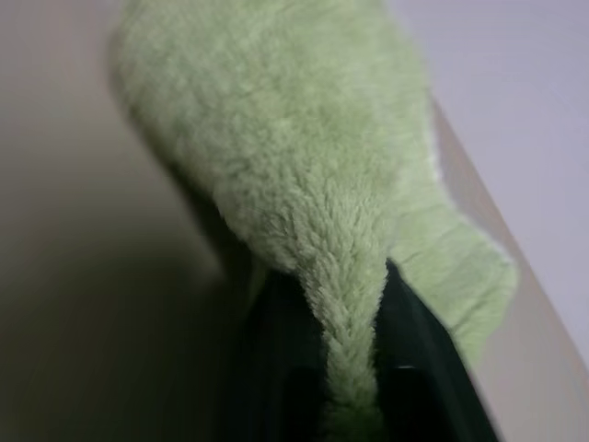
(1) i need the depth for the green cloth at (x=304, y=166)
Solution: 6.6 cm
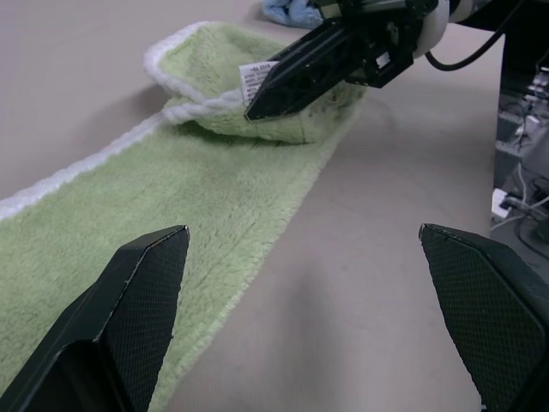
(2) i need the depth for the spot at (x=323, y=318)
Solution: 14.0 cm
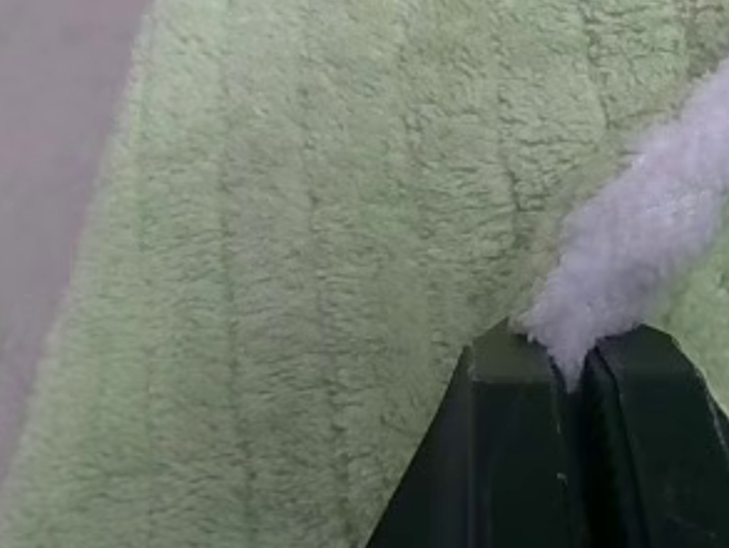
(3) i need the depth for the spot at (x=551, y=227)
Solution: 9.7 cm
